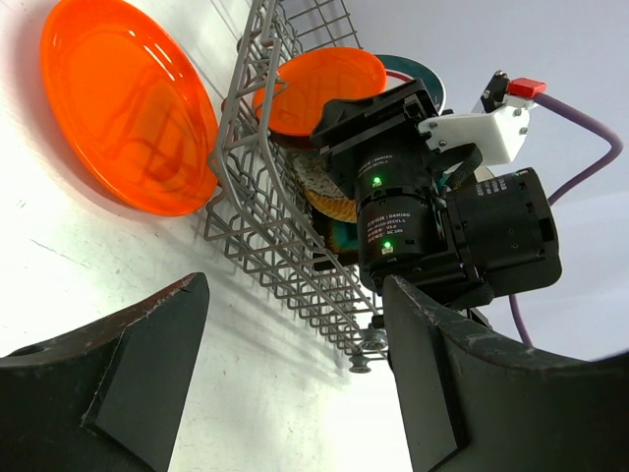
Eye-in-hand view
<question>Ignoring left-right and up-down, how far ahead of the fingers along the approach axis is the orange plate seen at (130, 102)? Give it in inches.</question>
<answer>6.3 in.</answer>
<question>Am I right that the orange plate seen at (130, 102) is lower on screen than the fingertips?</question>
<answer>No.</answer>
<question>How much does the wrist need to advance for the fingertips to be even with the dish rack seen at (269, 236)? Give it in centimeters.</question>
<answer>Still 10.3 cm.</answer>
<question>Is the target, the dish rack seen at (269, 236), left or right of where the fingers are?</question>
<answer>The dish rack seen at (269, 236)? left.</answer>
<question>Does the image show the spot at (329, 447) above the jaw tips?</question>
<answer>No.</answer>
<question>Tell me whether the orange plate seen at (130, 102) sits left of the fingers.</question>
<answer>Yes</answer>
